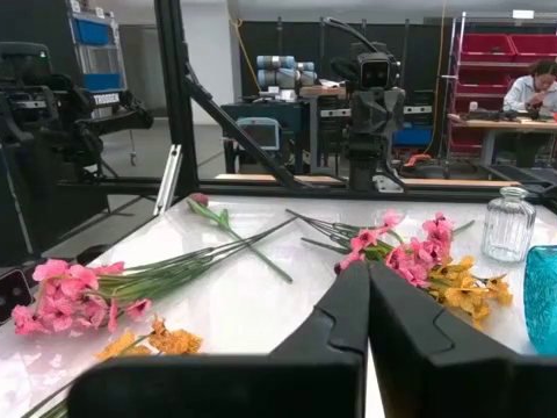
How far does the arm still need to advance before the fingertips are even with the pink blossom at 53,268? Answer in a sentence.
Moving straight along its axis, the tool tip reaches the level of the pink blossom at 53,268 after 0.207 metres.
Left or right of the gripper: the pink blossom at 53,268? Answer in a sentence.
Relative to the end effector, the pink blossom at 53,268 falls on the left.
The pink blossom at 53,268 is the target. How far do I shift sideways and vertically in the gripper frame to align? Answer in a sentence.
In the gripper's own frame, pointing the fingers straight at the pink blossom at 53,268 calls for a shift of 0.270 metres to the left and 0.116 metres down.
